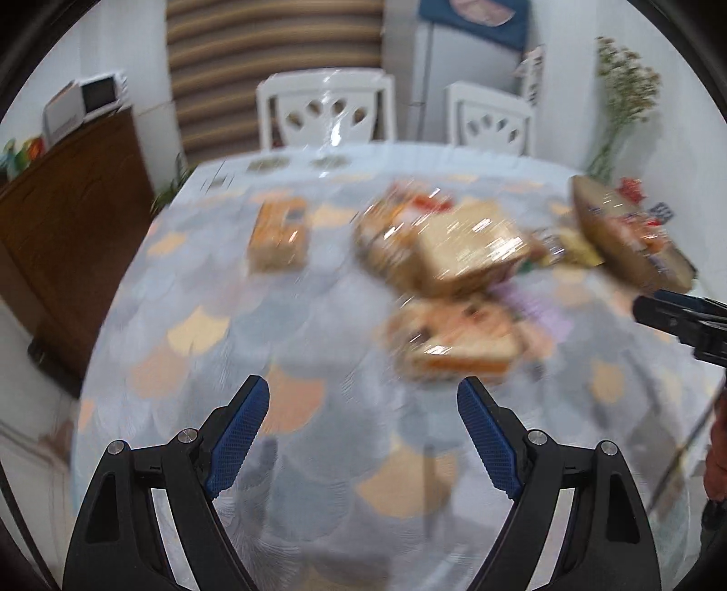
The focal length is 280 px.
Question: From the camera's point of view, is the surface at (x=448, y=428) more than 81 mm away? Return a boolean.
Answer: true

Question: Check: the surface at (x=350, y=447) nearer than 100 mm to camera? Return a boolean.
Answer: false

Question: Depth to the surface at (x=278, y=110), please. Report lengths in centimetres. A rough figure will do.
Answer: The depth is 58 cm.

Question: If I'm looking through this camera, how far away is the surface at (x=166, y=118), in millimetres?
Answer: 1122 mm or so.

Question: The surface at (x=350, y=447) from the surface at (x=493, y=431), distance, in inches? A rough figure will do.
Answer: Looks like 4 in.

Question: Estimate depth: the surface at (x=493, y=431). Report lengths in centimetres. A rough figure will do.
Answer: Around 8 cm.

